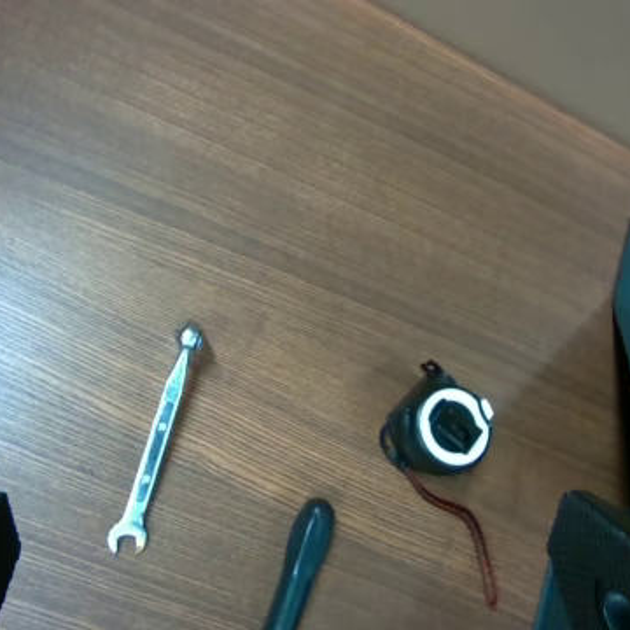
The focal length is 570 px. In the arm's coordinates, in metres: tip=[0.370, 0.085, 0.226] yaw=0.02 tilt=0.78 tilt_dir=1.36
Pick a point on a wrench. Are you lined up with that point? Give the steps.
Wrench: at (130, 527)
Going straight down, the gripper lands at: (187, 497)
Gap right in the picture: about -0.030 m
Gap up in the picture: about -0.016 m
Picture right, in the arm's axes = (cos(yaw), sin(yaw)) = (cos(0.02), sin(0.02)) = (1.000, 0.020)
Picture up, in the arm's axes = (-sin(yaw), cos(yaw)) = (-0.020, 1.000)
Move = gap right * picture right + gap up * picture up = -0.030 * (1.000, 0.020) + (-0.016) * (-0.020, 1.000) = (-0.030, -0.017) m
New position = tip + move = (0.370, 0.085) + (-0.030, -0.017) = (0.340, 0.068) m
Length of the move = sqrt((-0.030)^2 + (-0.017)^2) = 0.034 m
Lined up (within 0.02 m)? 0.034 >= 0.02, so no
